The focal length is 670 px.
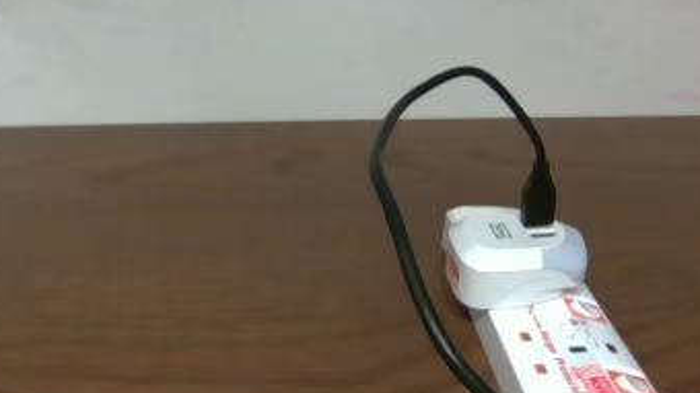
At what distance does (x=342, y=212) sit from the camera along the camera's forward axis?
0.470 meters

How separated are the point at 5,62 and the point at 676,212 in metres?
0.553

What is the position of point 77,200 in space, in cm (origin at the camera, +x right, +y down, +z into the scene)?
(-20.1, 0.3, 48.4)

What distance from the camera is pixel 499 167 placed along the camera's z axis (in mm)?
529

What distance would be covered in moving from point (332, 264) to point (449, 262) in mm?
83

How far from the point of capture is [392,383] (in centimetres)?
32.7

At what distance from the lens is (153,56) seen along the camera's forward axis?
579 millimetres

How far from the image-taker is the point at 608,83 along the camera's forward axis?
62.9cm

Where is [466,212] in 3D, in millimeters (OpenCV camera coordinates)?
(65, 10, 376)

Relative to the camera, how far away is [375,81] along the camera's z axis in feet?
1.994

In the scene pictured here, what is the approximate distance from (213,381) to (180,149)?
0.910 ft

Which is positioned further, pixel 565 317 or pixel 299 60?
pixel 299 60

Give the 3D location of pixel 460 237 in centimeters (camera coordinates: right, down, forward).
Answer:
(5.8, 2.2, 35.3)

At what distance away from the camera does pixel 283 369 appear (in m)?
0.335

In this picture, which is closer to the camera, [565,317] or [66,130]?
[565,317]

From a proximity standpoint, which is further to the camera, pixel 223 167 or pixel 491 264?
pixel 223 167

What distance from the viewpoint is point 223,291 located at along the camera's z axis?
0.391 meters

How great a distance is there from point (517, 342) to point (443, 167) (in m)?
0.224

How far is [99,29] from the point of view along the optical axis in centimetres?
56.5

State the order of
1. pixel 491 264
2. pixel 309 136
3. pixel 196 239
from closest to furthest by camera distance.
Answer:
pixel 491 264 < pixel 196 239 < pixel 309 136

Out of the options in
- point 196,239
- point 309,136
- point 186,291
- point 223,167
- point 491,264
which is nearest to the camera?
point 491,264

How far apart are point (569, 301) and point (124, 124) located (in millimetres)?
425

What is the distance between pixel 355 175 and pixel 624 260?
200 mm
